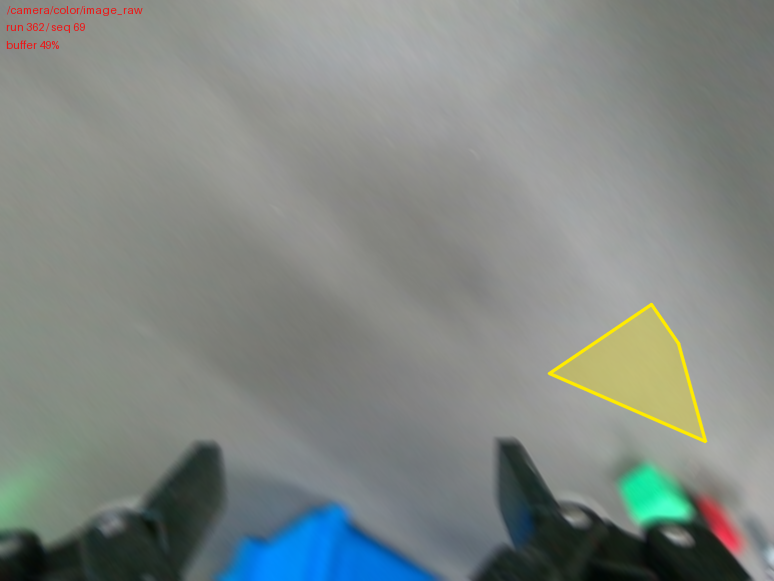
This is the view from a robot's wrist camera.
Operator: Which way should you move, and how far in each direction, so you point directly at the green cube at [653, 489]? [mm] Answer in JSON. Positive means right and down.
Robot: {"right_mm": 235, "down_mm": 124}
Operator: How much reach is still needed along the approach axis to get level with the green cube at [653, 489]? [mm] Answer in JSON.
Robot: {"value_mm": 224}
